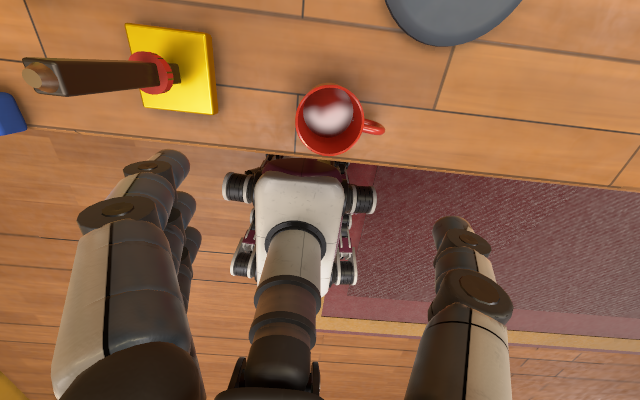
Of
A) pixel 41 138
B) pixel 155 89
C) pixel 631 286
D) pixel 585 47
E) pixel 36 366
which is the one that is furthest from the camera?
pixel 36 366

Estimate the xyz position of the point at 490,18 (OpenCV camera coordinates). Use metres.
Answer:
(0.206, -0.219, 0.290)

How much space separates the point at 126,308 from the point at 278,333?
1.572 feet

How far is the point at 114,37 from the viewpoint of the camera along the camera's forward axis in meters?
0.32

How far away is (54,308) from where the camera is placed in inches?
70.31

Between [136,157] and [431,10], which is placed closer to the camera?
[431,10]

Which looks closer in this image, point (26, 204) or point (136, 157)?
point (136, 157)

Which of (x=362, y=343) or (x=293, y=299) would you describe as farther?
(x=362, y=343)

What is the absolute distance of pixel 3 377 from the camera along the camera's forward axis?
2247 mm

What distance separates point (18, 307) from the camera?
70.17 inches

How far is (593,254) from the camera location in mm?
1449

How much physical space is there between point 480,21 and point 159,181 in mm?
387

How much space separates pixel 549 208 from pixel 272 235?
4.895ft

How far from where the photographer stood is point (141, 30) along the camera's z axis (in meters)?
0.30

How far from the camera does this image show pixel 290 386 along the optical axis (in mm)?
405

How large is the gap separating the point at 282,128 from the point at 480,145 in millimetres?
317

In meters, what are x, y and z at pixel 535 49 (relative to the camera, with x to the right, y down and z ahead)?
(0.289, -0.202, 0.322)

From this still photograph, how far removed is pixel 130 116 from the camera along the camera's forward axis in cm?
36.7

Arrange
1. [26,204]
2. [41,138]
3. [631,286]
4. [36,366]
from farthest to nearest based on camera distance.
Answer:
[36,366] > [631,286] > [26,204] > [41,138]

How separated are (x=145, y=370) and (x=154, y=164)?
3.33 inches

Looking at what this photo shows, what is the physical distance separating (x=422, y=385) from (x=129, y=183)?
10.7cm

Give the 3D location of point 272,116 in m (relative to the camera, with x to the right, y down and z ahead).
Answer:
(-0.072, -0.127, 0.366)

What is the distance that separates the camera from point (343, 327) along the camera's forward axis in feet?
5.96
